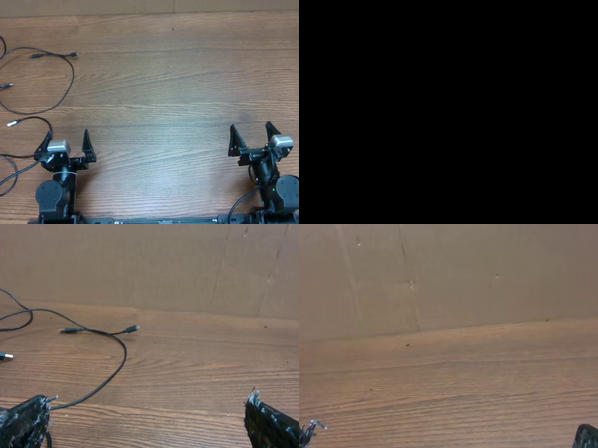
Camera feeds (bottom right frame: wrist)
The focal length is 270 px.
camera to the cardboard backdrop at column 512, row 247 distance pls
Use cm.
55.5 cm, roughly.
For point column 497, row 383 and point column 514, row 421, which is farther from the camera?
Point column 497, row 383 is the farther one.
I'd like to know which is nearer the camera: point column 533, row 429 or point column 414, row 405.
Point column 533, row 429 sits closer.
